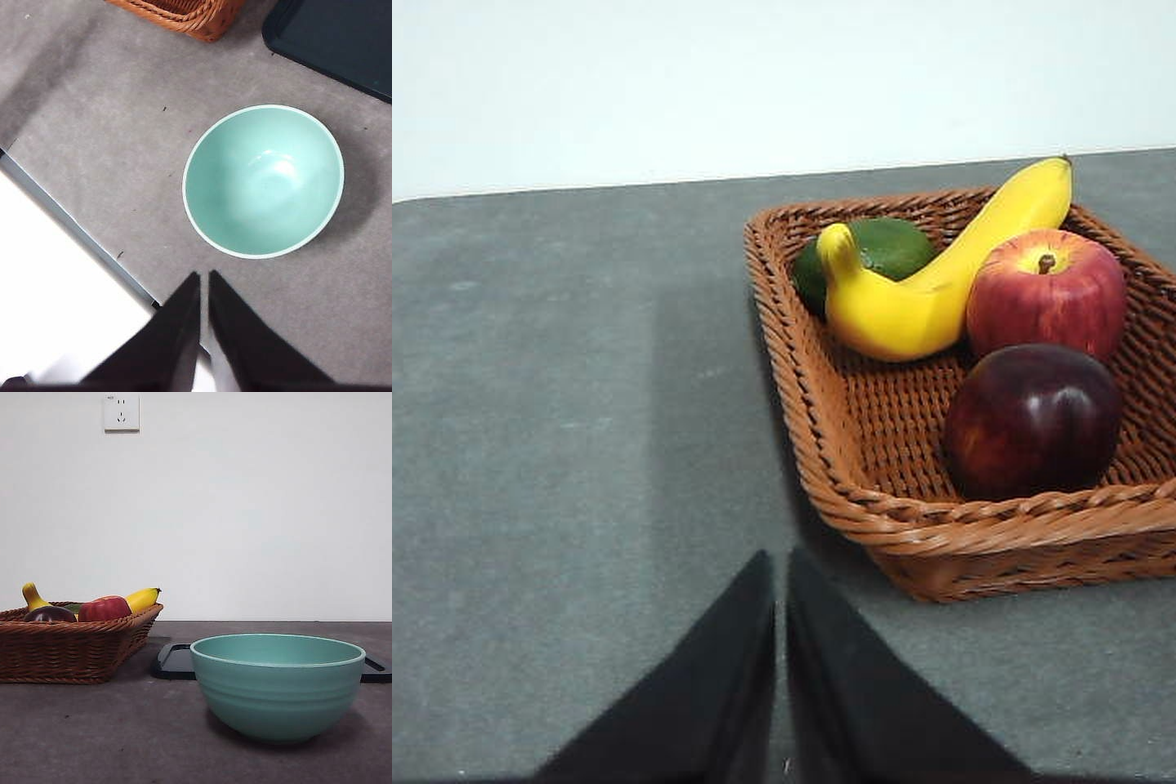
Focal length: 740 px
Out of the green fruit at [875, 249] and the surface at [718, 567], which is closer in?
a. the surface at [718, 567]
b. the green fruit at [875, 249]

a

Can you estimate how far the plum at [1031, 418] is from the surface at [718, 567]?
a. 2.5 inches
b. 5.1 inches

b

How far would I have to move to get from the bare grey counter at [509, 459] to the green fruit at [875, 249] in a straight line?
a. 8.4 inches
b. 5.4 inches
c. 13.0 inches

a

